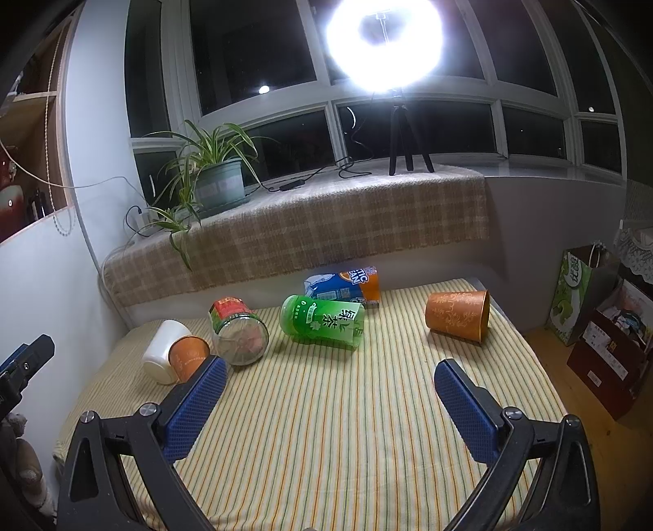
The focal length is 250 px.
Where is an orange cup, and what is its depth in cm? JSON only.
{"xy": [461, 314], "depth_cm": 29.4}
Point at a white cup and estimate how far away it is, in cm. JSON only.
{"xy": [157, 367], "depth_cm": 32.1}
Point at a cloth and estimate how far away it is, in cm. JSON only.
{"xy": [332, 220], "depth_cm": 43.8}
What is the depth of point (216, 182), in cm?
52.1
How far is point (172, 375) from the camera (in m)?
0.334
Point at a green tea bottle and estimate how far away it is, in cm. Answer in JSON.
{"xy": [307, 317], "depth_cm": 36.0}
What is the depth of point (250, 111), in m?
0.954
